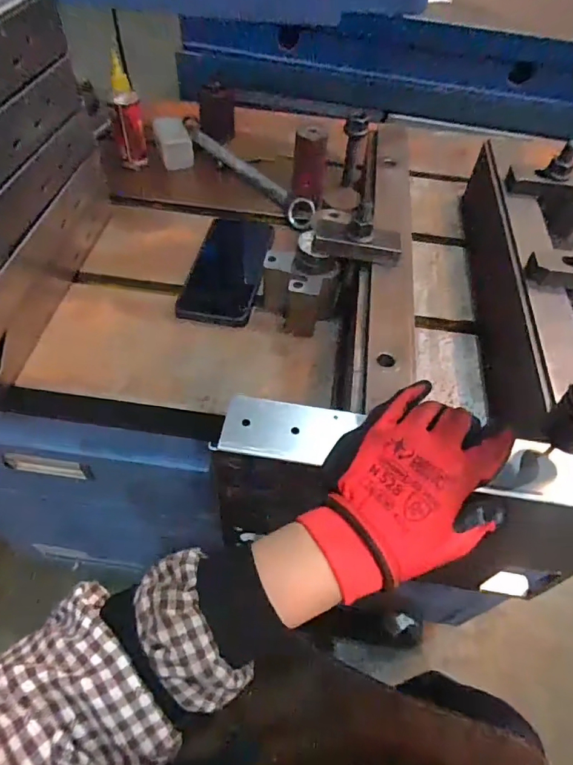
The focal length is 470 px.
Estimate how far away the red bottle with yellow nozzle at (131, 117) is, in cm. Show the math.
Opposite edges: (115, 49), (131, 169)
Real size ≈ 16.1 cm
Size in the image = √((131 − 115)² + (169 − 49)²) = 121 px
Depth = focal length × real size ÷ size in the image = 470 × 16.1 ÷ 121 = 62.5 cm
